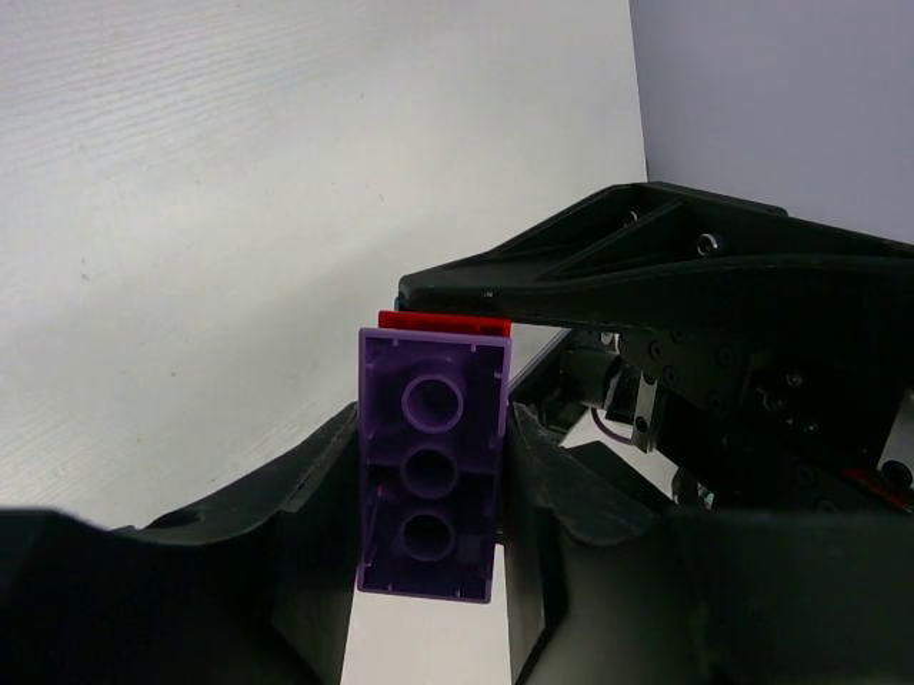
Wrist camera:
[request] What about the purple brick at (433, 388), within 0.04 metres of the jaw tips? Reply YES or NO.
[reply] YES
